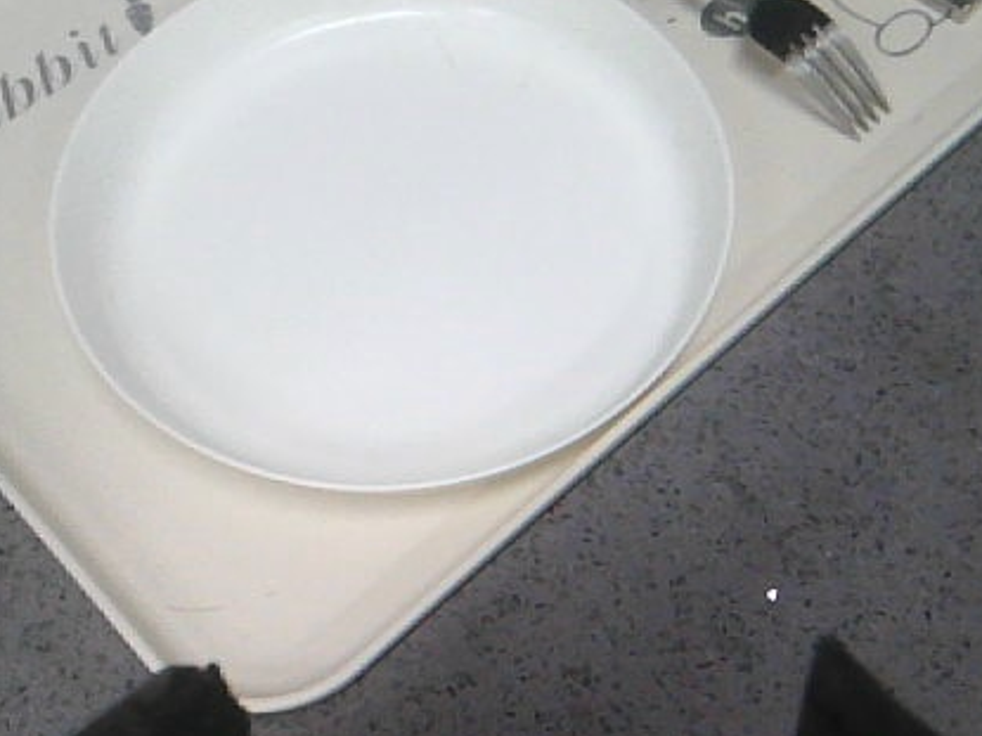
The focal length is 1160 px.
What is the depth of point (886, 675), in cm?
28.0
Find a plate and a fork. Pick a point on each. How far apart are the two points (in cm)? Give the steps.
Plate: pixel (391, 228), depth ≈ 33.4 cm
Fork: pixel (791, 27), depth ≈ 34.7 cm
Gap in the image plane ≈ 13.3 cm
Depth gap = 34.7 - 33.4 = 1.3 cm
Distance = √(gap in the image plane² + depth gap²) = √(13.3² + 1.3²) = 13.4 cm
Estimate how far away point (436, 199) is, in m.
0.338
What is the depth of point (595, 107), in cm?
34.8
